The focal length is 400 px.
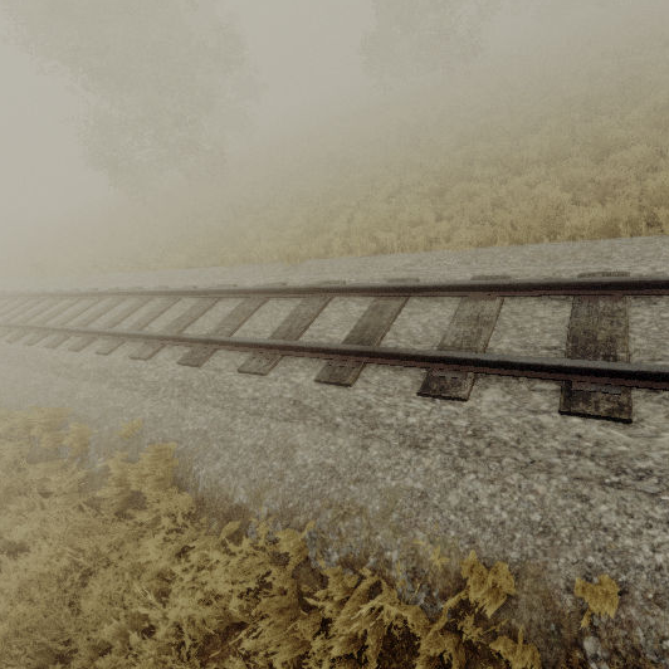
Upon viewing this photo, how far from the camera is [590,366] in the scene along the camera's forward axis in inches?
143

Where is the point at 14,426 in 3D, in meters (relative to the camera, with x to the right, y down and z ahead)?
(-5.27, 1.54, 6.82)

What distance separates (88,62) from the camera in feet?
58.7

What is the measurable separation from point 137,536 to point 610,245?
745cm

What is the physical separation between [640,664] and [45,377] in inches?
384

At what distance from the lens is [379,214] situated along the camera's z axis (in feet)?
31.7

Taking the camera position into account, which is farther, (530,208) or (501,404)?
(530,208)

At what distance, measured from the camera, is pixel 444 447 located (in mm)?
3851

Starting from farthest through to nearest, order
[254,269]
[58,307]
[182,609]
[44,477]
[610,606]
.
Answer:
[58,307], [254,269], [44,477], [182,609], [610,606]

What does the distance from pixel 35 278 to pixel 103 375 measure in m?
12.6

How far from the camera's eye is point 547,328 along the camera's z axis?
15.0 feet

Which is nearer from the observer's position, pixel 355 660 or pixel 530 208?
pixel 355 660

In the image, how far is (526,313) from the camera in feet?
16.1

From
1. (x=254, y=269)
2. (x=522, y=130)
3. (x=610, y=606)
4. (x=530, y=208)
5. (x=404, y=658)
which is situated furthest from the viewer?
(x=522, y=130)

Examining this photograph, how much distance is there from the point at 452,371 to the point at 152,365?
506 cm

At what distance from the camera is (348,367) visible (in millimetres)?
5071

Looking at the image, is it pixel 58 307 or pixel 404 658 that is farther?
pixel 58 307

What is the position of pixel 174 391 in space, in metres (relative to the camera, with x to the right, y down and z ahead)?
(-2.44, 0.88, 6.22)

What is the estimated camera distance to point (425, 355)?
4531 millimetres

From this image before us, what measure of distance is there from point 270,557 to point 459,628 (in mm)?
1843

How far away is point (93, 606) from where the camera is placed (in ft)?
12.2

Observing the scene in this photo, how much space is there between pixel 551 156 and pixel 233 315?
357 inches
